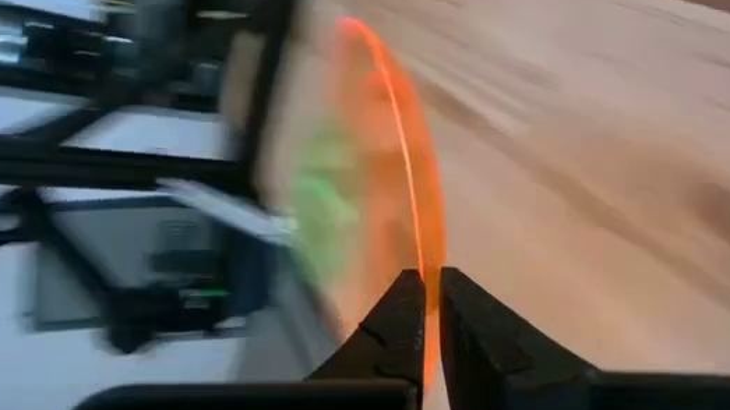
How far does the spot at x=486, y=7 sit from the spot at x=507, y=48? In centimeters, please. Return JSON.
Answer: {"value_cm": 3.5}
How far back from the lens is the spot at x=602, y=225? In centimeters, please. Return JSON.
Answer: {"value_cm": 21.1}
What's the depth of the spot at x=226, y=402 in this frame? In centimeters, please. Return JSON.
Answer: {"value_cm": 3.6}
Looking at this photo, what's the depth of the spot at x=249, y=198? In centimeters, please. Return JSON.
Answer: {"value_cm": 59.9}
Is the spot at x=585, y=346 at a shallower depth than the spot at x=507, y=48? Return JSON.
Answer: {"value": true}
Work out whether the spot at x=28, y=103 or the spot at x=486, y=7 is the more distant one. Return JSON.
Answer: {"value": "spot at x=28, y=103"}
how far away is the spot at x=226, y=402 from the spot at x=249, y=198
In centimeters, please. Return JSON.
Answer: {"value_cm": 58.1}
